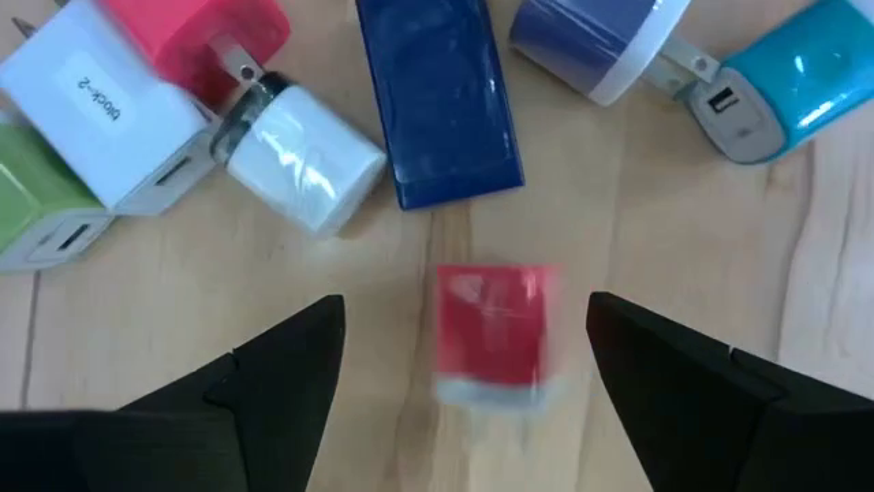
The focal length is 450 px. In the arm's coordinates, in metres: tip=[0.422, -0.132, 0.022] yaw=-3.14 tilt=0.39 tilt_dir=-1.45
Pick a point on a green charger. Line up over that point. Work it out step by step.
Green charger: pixel (56, 217)
Where the gripper would land: (477, 317)
Gap right in the picture ≈ -0.111 m
Gap up in the picture ≈ 0.024 m
Picture right, in the arm's axes = (cos(yaw), sin(yaw)) = (cos(-3.14), sin(-3.14)) = (-1.000, -0.002)
Picture up, in the arm's axes = (-sin(yaw), cos(yaw)) = (0.002, -1.000)
Move = gap right * picture right + gap up * picture up = -0.111 * (-1.000, -0.002) + 0.024 * (0.002, -1.000) = (0.111, -0.024) m
Target = tip + move = (0.422, -0.132) + (0.111, -0.024) = (0.533, -0.156) m
Length of the move = sqrt(0.111^2 + (-0.024)^2) = 0.114 m
Already lined up (within 0.02 m)? 0.114 >= 0.02, so no
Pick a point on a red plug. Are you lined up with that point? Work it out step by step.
Red plug: pixel (493, 368)
Where the gripper would land: (477, 317)
Gap right in the picture ≈ 0.003 m
Gap up in the picture ≈ -0.012 m
Picture right, in the arm's axes = (cos(yaw), sin(yaw)) = (cos(-3.14), sin(-3.14)) = (-1.000, -0.002)
Picture up, in the arm's axes = (-sin(yaw), cos(yaw)) = (0.002, -1.000)
Move = gap right * picture right + gap up * picture up = 0.003 * (-1.000, -0.002) + (-0.012) * (0.002, -1.000) = (-0.003, 0.012) m
Target = tip + move = (0.422, -0.132) + (-0.003, 0.012) = (0.419, -0.120) m
Length of the move = sqrt((-0.003)^2 + 0.012^2) = 0.012 m
Lined up (within 0.02 m)? 0.012 < 0.02, so yes
